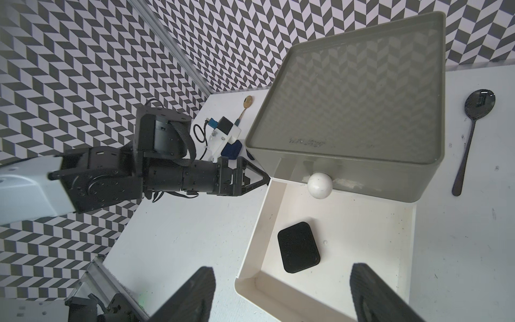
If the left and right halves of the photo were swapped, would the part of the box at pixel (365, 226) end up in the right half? no
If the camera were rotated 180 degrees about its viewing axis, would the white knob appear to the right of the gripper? no
